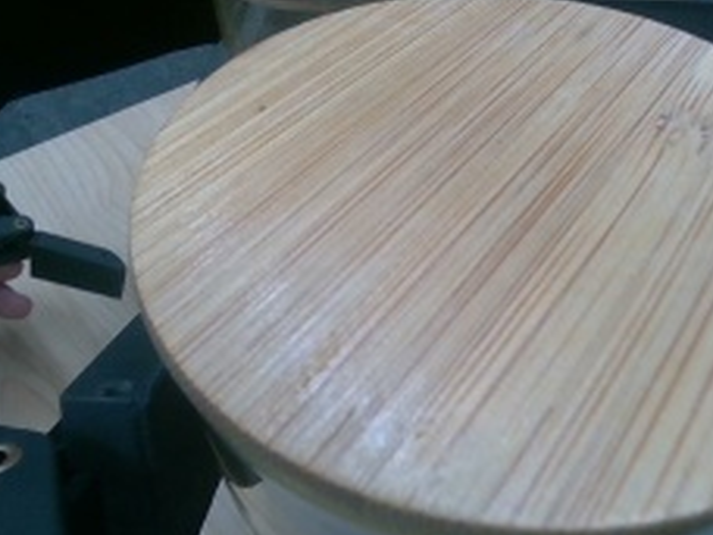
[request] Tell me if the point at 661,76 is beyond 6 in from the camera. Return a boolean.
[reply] false
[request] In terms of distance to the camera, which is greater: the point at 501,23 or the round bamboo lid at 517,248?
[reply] Farther: the point at 501,23
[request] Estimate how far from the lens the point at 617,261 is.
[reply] Depth: 2.4 in.
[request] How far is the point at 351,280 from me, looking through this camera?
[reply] Depth: 2.4 in.
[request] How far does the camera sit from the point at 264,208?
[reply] Close to 2.6 in.
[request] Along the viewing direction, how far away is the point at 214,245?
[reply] Close to 2.5 in.
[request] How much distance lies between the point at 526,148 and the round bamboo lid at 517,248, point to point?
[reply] Around 0.6 in.
